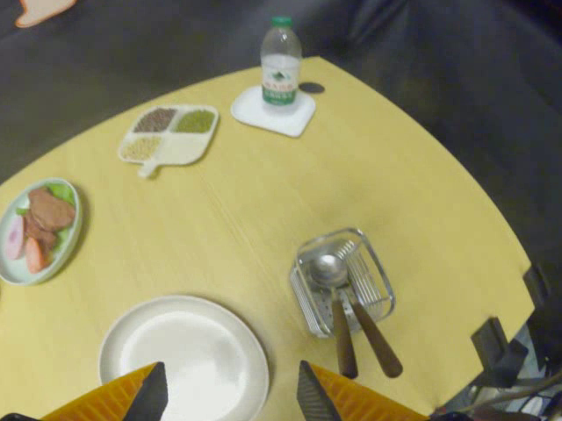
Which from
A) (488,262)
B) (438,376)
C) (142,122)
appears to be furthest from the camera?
(142,122)

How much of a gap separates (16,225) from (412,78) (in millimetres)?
1262

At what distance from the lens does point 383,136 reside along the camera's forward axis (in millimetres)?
497

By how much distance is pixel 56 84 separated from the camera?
1.344 feet

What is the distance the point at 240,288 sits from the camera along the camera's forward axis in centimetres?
32.6

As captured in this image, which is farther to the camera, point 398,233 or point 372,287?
point 398,233

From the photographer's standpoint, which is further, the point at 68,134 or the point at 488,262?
the point at 68,134

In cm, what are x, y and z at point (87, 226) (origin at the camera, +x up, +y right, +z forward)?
(-1.5, -28.6, 36.1)

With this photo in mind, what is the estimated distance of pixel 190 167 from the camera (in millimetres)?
428

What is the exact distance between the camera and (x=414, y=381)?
267 mm

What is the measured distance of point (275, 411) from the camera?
9.68 inches

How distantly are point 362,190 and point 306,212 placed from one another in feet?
0.325

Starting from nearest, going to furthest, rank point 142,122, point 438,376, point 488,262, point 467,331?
point 438,376 < point 467,331 < point 488,262 < point 142,122

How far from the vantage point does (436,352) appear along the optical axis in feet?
0.947

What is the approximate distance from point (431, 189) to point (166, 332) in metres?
0.462

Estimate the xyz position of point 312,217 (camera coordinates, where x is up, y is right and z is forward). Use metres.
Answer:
(-0.009, 0.042, 0.388)

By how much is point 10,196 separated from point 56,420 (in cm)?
58.4

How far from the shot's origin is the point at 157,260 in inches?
13.40

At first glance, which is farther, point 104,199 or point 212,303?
point 104,199

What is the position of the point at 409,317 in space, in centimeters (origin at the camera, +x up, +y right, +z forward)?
(-14.4, 16.8, 31.6)

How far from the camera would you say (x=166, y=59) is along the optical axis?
53.1cm

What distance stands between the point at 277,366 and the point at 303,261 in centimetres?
14.0

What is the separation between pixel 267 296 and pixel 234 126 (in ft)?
1.097
